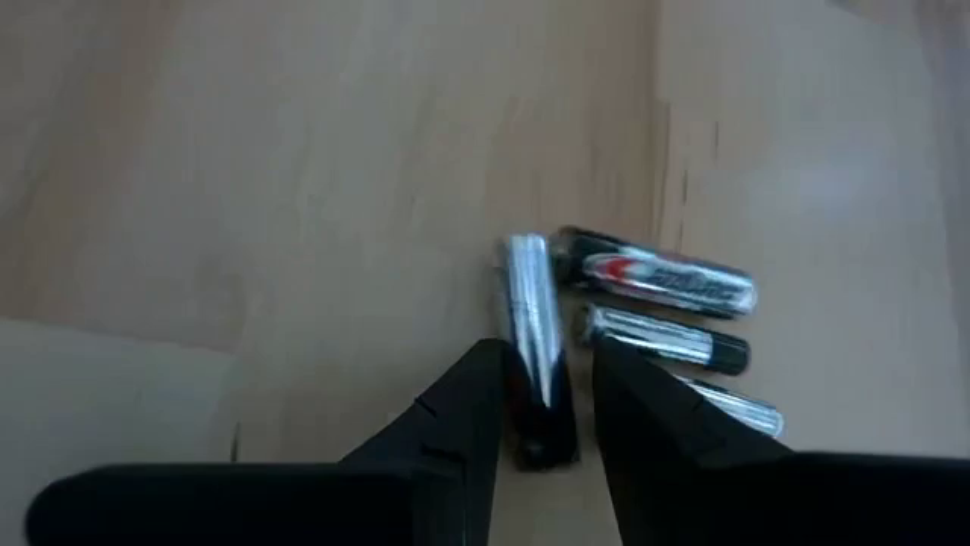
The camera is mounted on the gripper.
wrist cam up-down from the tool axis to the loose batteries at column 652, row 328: Up by 0.4cm
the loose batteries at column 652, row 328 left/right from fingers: Right by 2.7cm
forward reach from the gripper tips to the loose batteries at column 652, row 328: 0.7cm
